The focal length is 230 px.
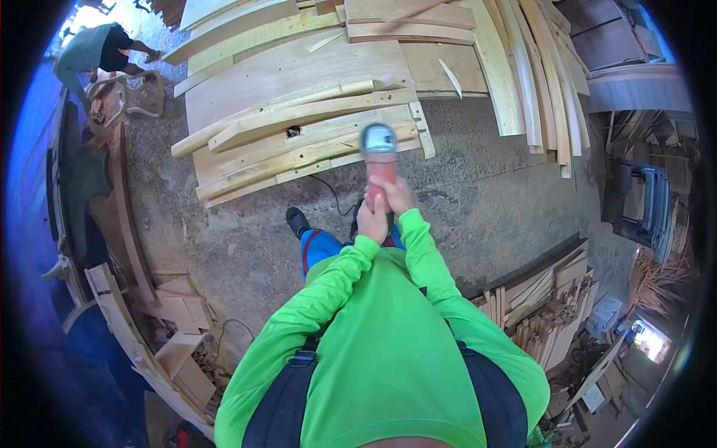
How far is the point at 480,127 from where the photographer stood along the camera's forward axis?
1304mm

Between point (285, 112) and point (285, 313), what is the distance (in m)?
0.453

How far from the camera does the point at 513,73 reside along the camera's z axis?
53.6 centimetres

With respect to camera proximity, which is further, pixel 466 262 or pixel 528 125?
pixel 466 262

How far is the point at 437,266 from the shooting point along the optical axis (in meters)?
0.437

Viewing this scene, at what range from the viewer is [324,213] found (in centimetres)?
141.8

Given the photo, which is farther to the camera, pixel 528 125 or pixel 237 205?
pixel 237 205

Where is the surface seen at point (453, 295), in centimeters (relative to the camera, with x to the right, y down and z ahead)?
(19.2, 15.8, 41.1)

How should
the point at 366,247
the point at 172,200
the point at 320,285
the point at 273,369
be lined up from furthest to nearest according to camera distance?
the point at 172,200 → the point at 366,247 → the point at 320,285 → the point at 273,369

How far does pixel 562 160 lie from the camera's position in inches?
20.04

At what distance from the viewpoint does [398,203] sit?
18.93 inches

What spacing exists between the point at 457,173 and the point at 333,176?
793mm

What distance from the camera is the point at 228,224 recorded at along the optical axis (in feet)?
4.675

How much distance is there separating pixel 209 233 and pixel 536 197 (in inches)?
98.94

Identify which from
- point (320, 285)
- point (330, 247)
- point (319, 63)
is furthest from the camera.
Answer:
point (330, 247)

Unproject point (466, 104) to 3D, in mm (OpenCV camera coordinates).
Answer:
(727, -742, 1265)

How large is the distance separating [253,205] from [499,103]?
144.9 centimetres

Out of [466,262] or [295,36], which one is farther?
[466,262]

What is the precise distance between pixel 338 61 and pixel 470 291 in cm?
175.2

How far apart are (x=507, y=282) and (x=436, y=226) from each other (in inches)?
29.84

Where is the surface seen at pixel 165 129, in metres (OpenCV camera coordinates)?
(-1.555, -0.704, 1.276)

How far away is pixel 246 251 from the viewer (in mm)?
1440

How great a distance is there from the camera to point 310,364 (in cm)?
26.4
